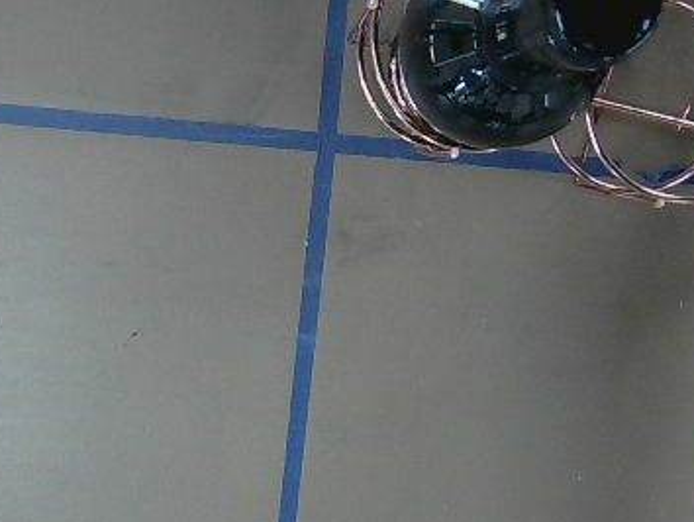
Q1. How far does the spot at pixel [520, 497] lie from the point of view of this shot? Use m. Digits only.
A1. 0.506

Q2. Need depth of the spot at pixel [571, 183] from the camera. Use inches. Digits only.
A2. 19.1

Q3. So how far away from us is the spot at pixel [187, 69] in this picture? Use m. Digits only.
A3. 0.465

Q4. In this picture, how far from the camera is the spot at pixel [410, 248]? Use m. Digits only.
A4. 0.483

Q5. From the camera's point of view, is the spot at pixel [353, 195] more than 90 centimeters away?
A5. No.

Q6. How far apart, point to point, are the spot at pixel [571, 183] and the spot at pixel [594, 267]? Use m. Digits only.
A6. 0.047

